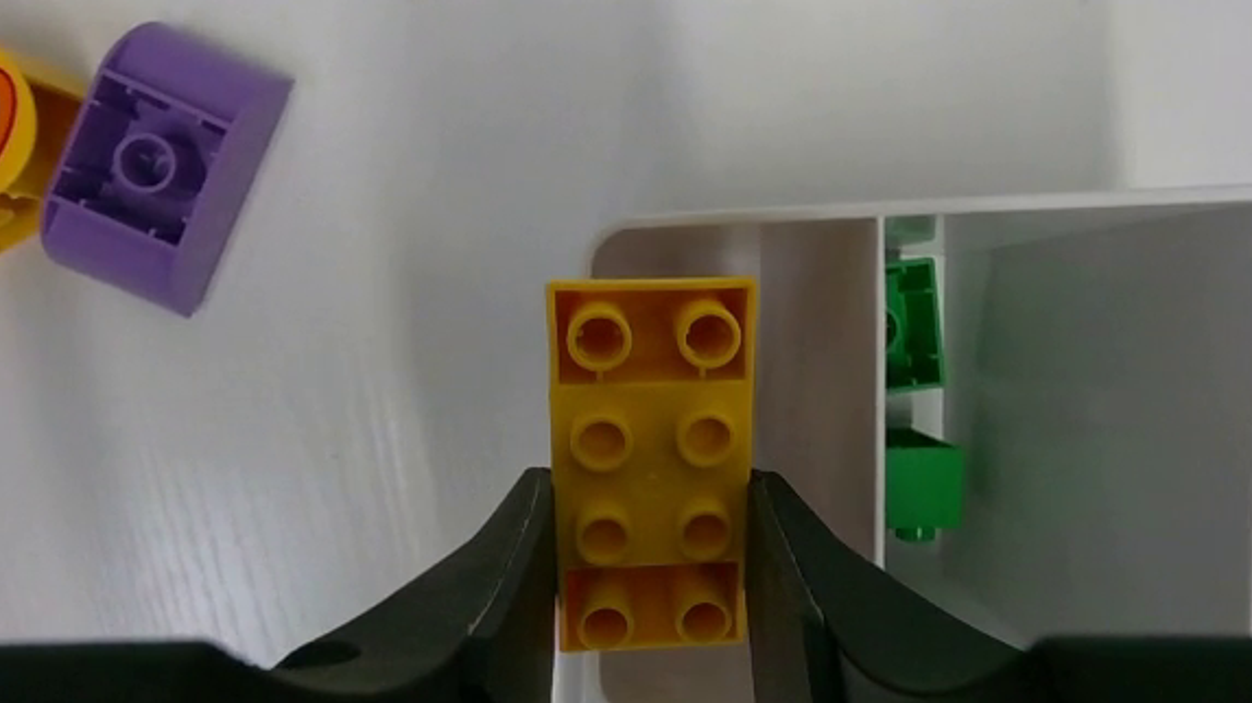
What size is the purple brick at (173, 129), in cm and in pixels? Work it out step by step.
Real span ≈ 6.0 cm
Endpoints: (109, 282), (209, 44)
Apparent span = √((209 - 109)² + (282 - 44)²) = 258 px
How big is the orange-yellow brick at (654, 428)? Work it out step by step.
Real span ≈ 5.9 cm
Endpoints: (651, 279), (659, 644)
Apparent span = √((659 - 651)² + (644 - 279)²) = 365 px
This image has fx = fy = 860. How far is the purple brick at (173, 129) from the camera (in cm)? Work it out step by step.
Distance from the camera = focal length · real span / apparent span = 860 · 6.0 / 258 = 20.0 cm
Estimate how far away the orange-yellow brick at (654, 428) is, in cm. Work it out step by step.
Distance from the camera = focal length · real span / apparent span = 860 · 5.9 / 365 = 13.9 cm
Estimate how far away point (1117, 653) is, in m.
0.035
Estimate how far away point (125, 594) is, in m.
0.217
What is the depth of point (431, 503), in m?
0.223
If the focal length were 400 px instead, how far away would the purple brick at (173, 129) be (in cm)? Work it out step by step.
Distance from the camera = focal length · real span / apparent span = 400 · 6.0 / 258 = 9.3 cm
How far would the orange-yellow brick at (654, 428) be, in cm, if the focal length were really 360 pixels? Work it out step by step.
Distance from the camera = focal length · real span / apparent span = 360 · 5.9 / 365 = 5.8 cm
